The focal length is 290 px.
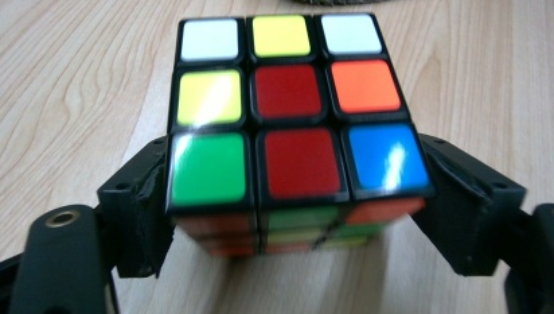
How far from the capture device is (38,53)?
0.149m

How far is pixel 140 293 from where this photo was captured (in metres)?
0.100

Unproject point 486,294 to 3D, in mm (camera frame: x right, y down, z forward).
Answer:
(73, 48, 102)

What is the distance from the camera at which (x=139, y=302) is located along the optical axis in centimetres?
9.9

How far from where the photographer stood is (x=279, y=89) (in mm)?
69

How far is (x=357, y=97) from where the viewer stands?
2.69 inches

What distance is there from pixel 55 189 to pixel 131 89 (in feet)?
0.179

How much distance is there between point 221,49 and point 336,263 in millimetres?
82

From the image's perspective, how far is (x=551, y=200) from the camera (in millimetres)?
119

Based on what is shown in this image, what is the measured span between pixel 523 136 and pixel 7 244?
217 millimetres

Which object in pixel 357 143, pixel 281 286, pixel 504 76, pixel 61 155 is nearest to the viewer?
pixel 357 143

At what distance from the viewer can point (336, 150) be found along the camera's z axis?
6.2cm

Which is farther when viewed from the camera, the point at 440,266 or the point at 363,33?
the point at 440,266

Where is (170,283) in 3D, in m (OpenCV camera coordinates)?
(-0.038, 0.044, 0.102)

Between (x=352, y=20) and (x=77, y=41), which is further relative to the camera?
(x=77, y=41)

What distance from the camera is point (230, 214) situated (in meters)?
0.057

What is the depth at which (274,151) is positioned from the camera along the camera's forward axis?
61mm

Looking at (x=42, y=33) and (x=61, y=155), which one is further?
(x=42, y=33)

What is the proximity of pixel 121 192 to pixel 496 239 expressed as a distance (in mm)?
82

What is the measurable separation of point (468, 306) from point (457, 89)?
0.323ft

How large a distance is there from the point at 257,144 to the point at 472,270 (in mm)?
60

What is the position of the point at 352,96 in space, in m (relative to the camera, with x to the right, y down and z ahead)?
(0.018, -0.014, 0.068)

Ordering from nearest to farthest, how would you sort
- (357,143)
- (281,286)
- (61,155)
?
(357,143) → (281,286) → (61,155)
